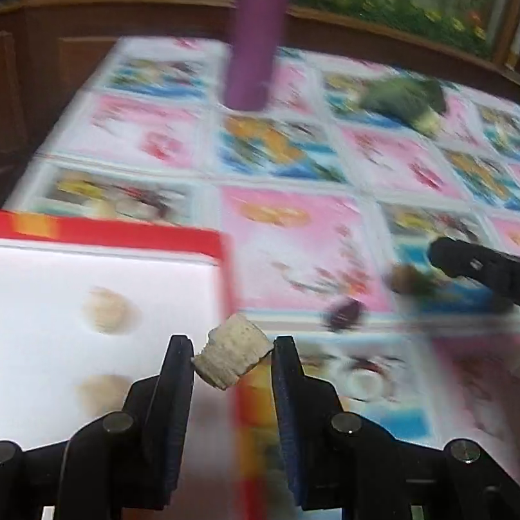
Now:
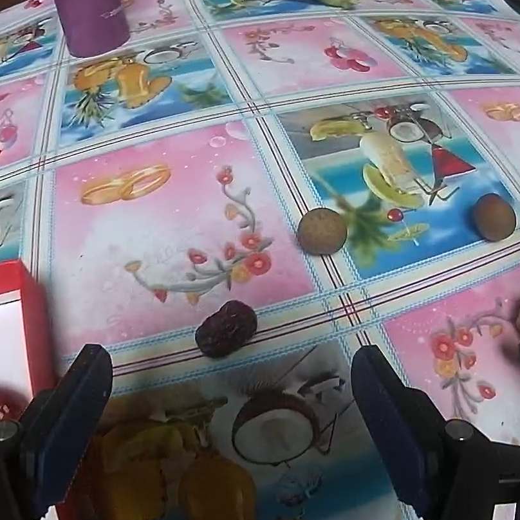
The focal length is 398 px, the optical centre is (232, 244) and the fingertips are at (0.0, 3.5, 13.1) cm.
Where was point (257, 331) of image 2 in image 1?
[357, 323]
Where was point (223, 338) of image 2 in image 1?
[345, 318]
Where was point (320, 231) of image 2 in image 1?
[399, 279]
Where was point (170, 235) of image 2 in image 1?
[304, 255]
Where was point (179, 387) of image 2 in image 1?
[308, 343]
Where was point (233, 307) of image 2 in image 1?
[352, 302]
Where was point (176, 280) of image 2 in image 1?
[309, 282]
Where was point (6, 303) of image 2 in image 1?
[194, 261]
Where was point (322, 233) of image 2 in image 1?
[400, 281]
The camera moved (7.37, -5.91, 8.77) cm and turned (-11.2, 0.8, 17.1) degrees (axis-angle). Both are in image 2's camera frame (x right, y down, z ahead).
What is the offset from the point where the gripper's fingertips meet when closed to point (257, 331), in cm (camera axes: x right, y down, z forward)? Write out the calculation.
In image 1: (357, 323)
Lens distortion: small
Corrected for the turn = (357, 323) rotated by (11.2, -0.8, -17.1) degrees = (356, 207)
Shift in y = 207 - 331 = -124 px
Pixels from centre = 207 - 244 = -37 px
Depth = (focal length · move down - pixels from centre · move ahead) / shift = (398 · (-5.91) - (-37) · 8.77) / (-124) = (-2352.18 - (-324.49)) / (-124) = -2027.69 / (-124) = 16.4 cm
Right of the camera = (x - centre x) · depth / focal length = (257 - 232) · 16.4 / 398 = 1.0 cm
Down from the camera = (y - centre y) · depth / focal length = (331 - 244) · 16.4 / 398 = 3.6 cm
From the fingertips = (right, down, depth) - fingertips = (1.0, 3.6, 16.4) - (0.0, 3.5, 13.1) = (1.0, 0.1, 3.3) cm
Would the fingertips close on that exact spot? no
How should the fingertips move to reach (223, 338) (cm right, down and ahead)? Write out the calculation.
In image 1: (345, 318)
Lens distortion: small
Corrected for the turn = (345, 318) rotated by (11.2, -0.8, -17.1) degrees = (343, 205)
Shift in y = 205 - 338 = -133 px
Pixels from centre = 205 - 244 = -39 px
Depth = (focal length · move down - pixels from centre · move ahead) / shift = (398 · (-5.91) - (-39) · 8.77) / (-133) = (-2352.18 - (-342.03)) / (-133) = -2010.15 / (-133) = 15.1 cm
Right of the camera = (x - centre x) · depth / focal length = (223 - 232) · 15.1 / 398 = -0.3 cm
Down from the camera = (y - centre y) · depth / focal length = (338 - 244) · 15.1 / 398 = 3.6 cm
From the fingertips = (right, down, depth) - fingertips = (-0.3, 3.6, 15.1) - (0.0, 3.5, 13.1) = (-0.3, 0.1, 2.0) cm
Would the fingertips close on that exact spot? no
